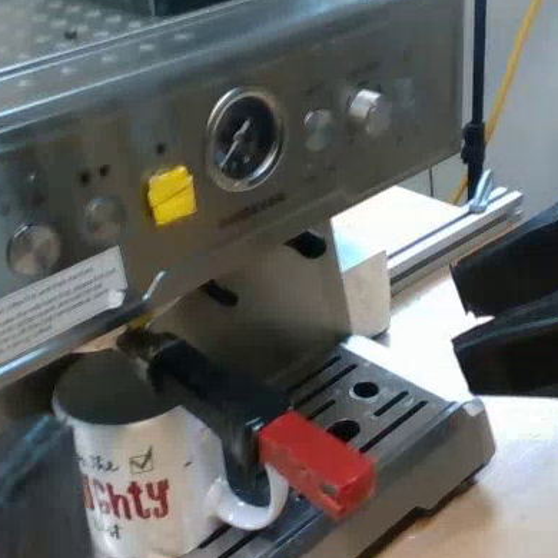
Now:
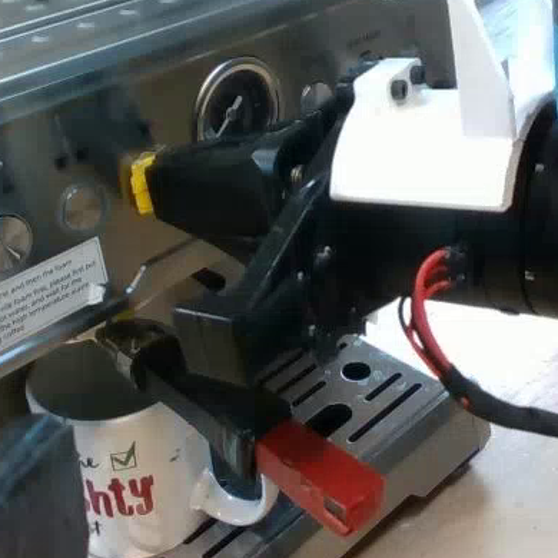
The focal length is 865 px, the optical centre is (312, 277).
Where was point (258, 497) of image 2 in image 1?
[268, 502]
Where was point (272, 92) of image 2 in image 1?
[277, 117]
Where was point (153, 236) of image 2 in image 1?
[168, 247]
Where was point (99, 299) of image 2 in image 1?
[118, 304]
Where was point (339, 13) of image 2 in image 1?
[339, 47]
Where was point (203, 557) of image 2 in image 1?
out of view
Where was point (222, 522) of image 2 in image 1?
[234, 528]
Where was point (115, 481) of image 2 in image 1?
[133, 484]
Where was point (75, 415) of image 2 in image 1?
[96, 420]
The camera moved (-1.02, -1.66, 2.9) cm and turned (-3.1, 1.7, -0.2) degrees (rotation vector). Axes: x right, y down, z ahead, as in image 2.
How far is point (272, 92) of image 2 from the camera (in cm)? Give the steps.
Match in image 1: (277, 117)
Lens distortion: small
With the camera's turn undone = (277, 117) rotated by (3.1, -1.7, 0.2) degrees = (251, 68)
Parallax in y = 68 - 92 = -24 px
Pixels from centre = 68 - 277 = -209 px
Depth = (focal length * move down - pixels from centre * move ahead) / parallax = (865 * (-1.66) - (-209) * 2.9) / (-24) = (-1435.9 - (-606.1)) / (-24) = -829.8 / (-24) = 34.6 cm
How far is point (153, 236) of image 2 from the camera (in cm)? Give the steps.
Match in image 1: (168, 247)
Lens distortion: small
With the camera's turn undone = (168, 247) rotated by (3.1, -1.7, 0.2) degrees = (141, 199)
Parallax in y = 199 - 236 = -37 px
Pixels from centre = 199 - 277 = -78 px
Depth = (focal length * move down - pixels from centre * move ahead) / parallax = (865 * (-1.66) - (-78) * 2.9) / (-37) = (-1435.9 - (-226.2)) / (-37) = -1209.7 / (-37) = 32.7 cm
